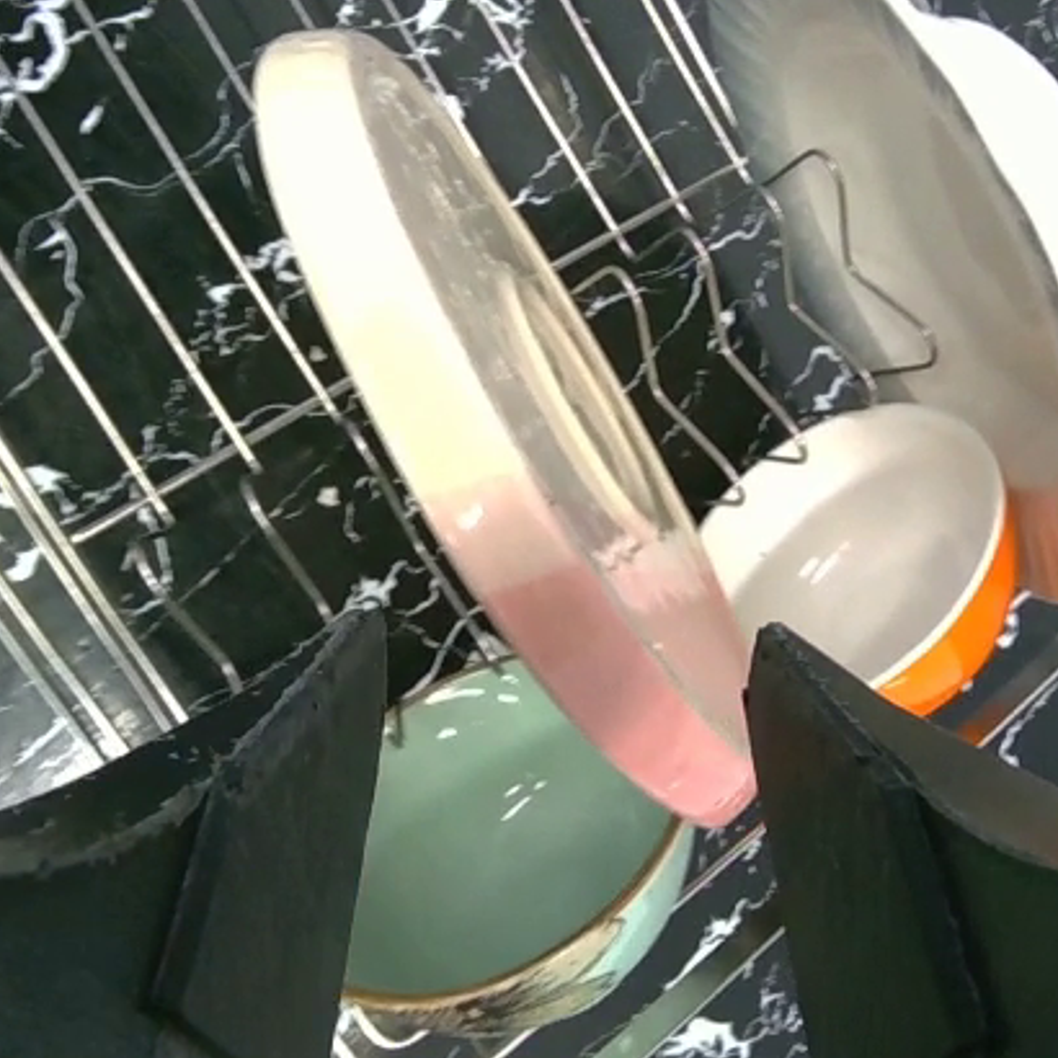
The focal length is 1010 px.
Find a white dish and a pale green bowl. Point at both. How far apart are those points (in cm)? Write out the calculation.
White dish: at (512, 432), depth ≈ 15.9 cm
Pale green bowl: at (527, 865), depth ≈ 27.3 cm
Difference across the image ≈ 10.8 cm
Depth difference = 27.3 - 15.9 = 11.4 cm
Distance = √(difference across the image² + depth difference²) = √(10.8² + 11.4²) = 15.7 cm
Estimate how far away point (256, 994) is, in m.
0.086
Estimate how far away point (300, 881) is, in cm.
10.0
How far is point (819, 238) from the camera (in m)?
0.355
